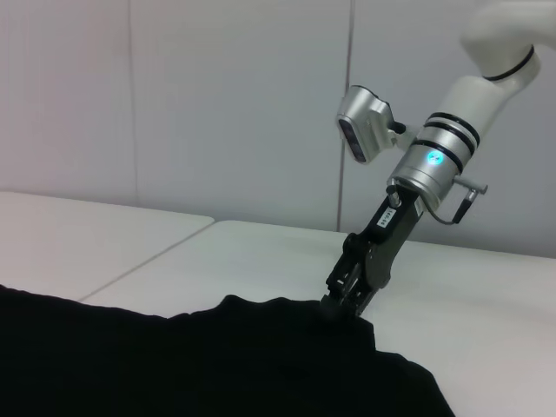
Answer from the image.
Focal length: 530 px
> How far from the spot at pixel x=260, y=395 is the spot at pixel x=342, y=55? (in centimeters) Number only.
55.2
> Can you tell if the spot at pixel x=260, y=395 is closer to the camera than the spot at pixel x=320, y=121? Write 1 for yes and 0 for no.
1
> Where along the depth axis is the spot at pixel x=338, y=314, counting from the camera? (in centimeters) Number only.
47.7
